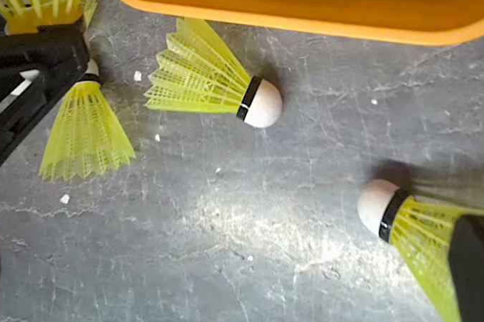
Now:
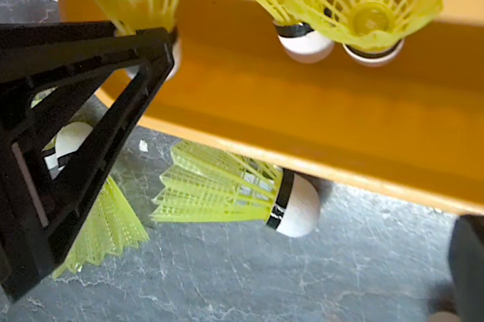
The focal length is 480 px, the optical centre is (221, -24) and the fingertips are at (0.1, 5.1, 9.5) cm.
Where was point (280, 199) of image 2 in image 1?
[248, 96]
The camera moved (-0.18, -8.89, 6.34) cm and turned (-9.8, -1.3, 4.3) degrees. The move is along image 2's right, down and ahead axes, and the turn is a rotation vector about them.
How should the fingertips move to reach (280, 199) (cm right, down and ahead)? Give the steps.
Match in image 1: (248, 96)
Lens distortion: small
Without the rotation = (248, 96) rotated by (9.8, 1.3, -4.3) degrees = (264, 9)
Shift in y = 9 - 199 = -190 px
Pixels from centre = 9 - (-24) = 33 px
Depth = (focal length * move down - pixels from centre * move ahead) / shift = (480 * (-8.89) - 33 * 6.34) / (-190) = (-4267.2 - 209.22) / (-190) = -4476.42 / (-190) = 23.6 cm
Right of the camera: about 2.9 cm
Down from the camera: about 10.3 cm
Offset = (right, down, depth) - fingertips = (2.9, 10.3, 23.6) - (0.1, 5.1, 9.5) = (2.8, 5.2, 14.1) cm
Between the fingers? no
